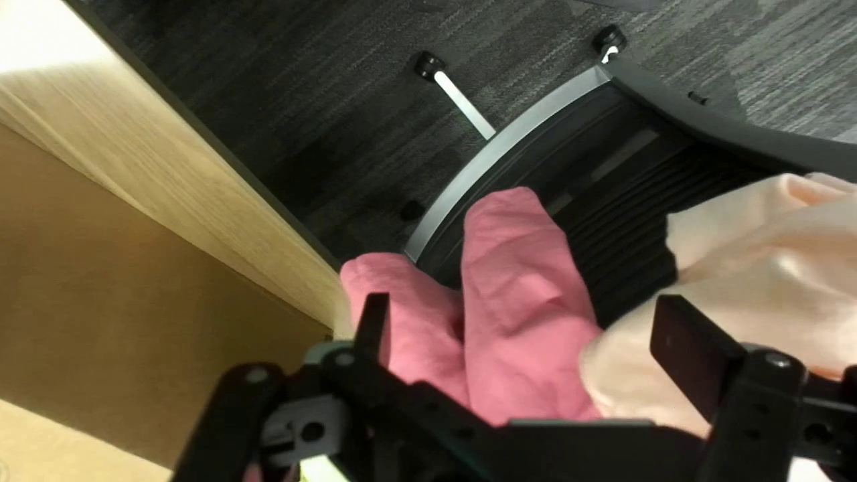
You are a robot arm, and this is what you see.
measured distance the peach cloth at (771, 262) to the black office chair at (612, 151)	46 centimetres.
